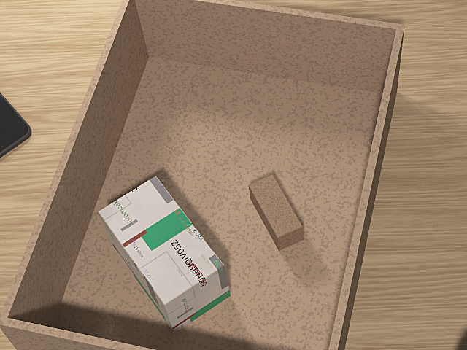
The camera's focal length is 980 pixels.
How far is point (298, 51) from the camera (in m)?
1.080
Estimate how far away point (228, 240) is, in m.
1.031
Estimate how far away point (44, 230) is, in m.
0.929
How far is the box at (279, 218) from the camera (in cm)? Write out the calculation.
Actual size ≈ 7.5 cm
Edge pixels: (259, 181), (293, 243)
Size in pixels = √((293 − 259)² + (243 − 181)²) = 71 px
Distance = focal length × actual size ÷ size in pixels = 980 × 7.5 ÷ 71 = 103.5 cm
